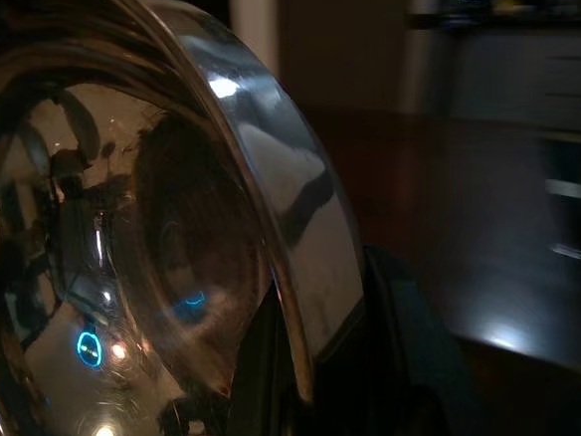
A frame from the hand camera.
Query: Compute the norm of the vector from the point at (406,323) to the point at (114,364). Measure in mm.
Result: Approximately 131 millimeters.
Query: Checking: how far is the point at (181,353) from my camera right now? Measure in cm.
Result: Approximately 14.7 centimeters.
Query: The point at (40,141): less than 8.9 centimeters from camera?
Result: No.
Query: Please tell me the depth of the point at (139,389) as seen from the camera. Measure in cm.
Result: Approximately 15.3 centimeters.
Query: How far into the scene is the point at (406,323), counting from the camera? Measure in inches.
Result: Approximately 2.6 inches.
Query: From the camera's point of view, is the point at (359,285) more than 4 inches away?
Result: No.
